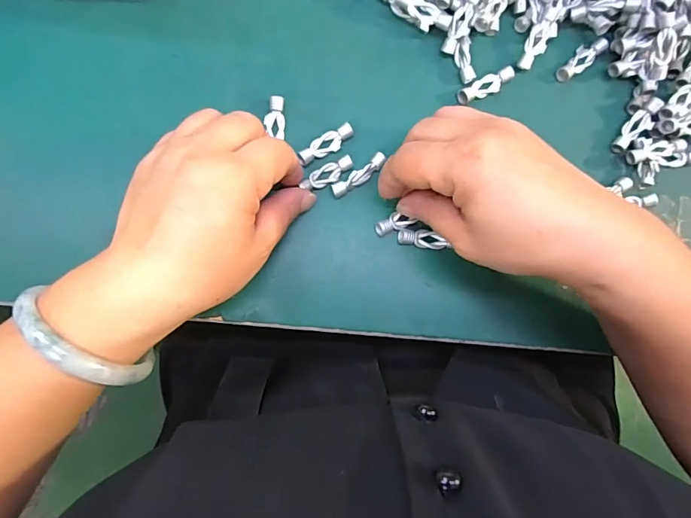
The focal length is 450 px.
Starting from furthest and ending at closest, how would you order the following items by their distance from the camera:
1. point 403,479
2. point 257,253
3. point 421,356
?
point 421,356 → point 257,253 → point 403,479

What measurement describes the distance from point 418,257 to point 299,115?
115 mm

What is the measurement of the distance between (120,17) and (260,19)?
0.08 meters

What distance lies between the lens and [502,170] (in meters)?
0.20

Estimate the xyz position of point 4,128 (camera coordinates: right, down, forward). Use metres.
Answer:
(-0.198, -0.076, 0.261)

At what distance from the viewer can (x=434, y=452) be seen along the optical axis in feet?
0.59

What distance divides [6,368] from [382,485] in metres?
0.17

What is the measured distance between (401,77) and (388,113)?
0.02 metres

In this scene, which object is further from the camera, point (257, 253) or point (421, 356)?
point (421, 356)

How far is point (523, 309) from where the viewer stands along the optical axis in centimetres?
29.0

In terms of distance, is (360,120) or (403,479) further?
(360,120)

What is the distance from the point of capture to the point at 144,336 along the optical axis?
20.5 cm

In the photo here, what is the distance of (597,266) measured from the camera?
0.652 ft

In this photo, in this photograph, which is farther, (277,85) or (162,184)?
(277,85)

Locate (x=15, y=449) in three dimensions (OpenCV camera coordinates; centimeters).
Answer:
(-14.8, 8.5, 20.2)

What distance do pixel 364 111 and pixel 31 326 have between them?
8.34 inches

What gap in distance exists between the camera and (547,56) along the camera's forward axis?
0.966 ft

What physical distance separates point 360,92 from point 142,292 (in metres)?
0.18

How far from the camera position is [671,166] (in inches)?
11.54

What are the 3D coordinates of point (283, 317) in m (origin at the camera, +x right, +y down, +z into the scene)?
(-0.037, 0.035, 0.270)

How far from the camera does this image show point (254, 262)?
227 mm

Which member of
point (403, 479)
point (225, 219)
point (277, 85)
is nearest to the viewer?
point (403, 479)

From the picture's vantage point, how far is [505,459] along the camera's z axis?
0.18m
